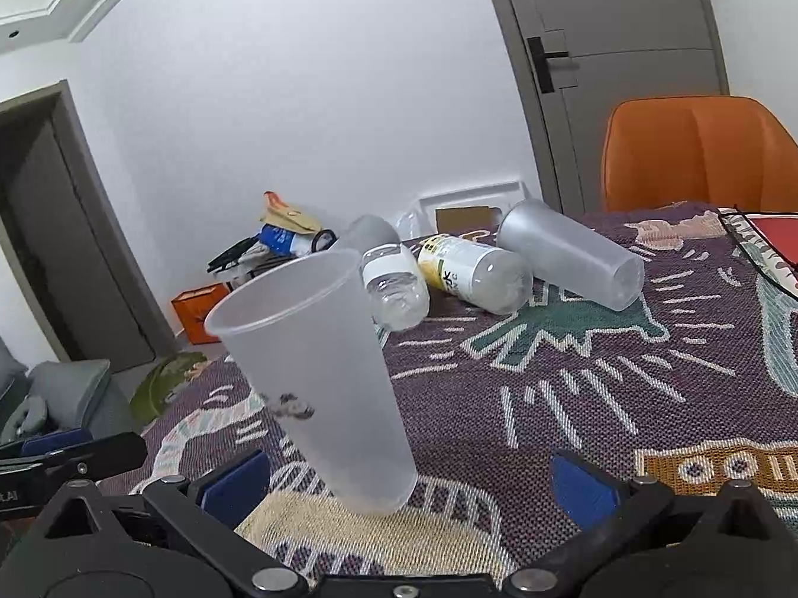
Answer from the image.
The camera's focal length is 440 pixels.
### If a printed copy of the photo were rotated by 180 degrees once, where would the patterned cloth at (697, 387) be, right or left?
Left.

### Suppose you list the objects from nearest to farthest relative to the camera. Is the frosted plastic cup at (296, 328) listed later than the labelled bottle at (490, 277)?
No.

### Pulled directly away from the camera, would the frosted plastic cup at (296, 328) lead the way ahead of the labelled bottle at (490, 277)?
No.

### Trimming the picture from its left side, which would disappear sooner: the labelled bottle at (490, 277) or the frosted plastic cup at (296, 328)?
The frosted plastic cup.

